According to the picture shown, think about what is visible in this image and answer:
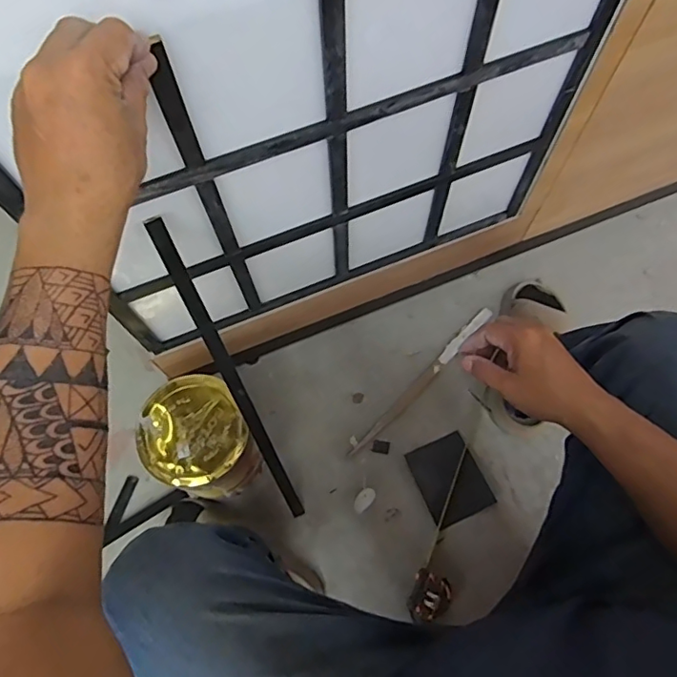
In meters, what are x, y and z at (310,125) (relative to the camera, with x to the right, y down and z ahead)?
(-0.028, -0.210, 0.542)

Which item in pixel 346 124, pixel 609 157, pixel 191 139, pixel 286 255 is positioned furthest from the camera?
pixel 609 157

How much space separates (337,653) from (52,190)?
42.2cm

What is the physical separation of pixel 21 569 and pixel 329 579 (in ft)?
2.34

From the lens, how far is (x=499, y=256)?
1.02 metres

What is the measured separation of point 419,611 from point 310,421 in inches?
13.93

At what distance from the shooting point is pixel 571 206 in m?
1.07

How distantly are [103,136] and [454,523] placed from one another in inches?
31.69

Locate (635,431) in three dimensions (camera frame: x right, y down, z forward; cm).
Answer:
(26.6, 8.3, 49.3)

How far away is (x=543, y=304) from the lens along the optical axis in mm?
1016

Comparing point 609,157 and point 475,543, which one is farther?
point 609,157

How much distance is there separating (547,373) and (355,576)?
1.793 ft

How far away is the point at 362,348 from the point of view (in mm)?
1049

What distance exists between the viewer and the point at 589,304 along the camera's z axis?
1.06 meters

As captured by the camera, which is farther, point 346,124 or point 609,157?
point 609,157

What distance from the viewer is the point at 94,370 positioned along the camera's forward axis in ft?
1.09

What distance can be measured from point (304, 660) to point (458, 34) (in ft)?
1.91

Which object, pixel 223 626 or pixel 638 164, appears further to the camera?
pixel 638 164

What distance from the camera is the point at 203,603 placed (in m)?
0.44

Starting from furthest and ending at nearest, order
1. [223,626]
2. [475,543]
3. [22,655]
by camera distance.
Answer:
1. [475,543]
2. [223,626]
3. [22,655]

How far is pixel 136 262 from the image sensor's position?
0.86 m

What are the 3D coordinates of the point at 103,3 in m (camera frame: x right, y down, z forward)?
(-0.157, -0.224, 0.368)

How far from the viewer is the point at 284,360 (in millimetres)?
1040
